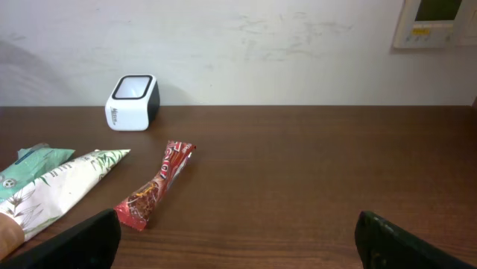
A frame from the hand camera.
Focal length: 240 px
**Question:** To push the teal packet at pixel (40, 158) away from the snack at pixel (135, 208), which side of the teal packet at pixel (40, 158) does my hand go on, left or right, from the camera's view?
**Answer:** Right

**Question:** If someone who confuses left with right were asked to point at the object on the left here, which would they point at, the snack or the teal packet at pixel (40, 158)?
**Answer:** The snack

